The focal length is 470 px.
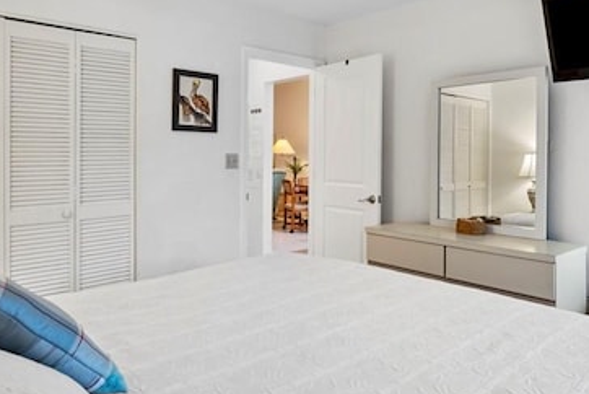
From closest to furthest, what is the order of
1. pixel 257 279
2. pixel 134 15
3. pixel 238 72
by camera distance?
pixel 257 279
pixel 134 15
pixel 238 72

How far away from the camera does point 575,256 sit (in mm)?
2697

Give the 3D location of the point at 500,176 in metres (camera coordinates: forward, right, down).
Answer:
(3.19, 1.39, -0.15)

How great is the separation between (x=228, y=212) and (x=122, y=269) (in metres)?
0.89

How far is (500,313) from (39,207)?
100 inches

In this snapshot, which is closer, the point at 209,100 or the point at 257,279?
the point at 257,279

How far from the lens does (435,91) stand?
350 cm

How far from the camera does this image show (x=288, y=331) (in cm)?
158

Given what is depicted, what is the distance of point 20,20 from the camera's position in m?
2.70

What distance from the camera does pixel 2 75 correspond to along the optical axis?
2.65 meters

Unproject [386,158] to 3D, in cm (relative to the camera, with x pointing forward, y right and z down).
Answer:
(393, 77, -33)

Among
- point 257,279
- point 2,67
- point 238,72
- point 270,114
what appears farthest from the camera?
point 270,114

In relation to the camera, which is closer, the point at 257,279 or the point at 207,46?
the point at 257,279

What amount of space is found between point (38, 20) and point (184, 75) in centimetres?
100

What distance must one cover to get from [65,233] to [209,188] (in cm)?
105

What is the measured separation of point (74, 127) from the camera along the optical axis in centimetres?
295

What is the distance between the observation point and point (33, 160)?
2816 millimetres

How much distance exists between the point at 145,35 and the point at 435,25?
214cm

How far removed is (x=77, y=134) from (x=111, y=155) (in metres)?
0.26

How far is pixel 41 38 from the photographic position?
9.11 feet

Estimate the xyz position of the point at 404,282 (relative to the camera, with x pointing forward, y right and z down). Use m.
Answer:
(2.14, 0.49, 0.37)

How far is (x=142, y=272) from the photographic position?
3331 millimetres
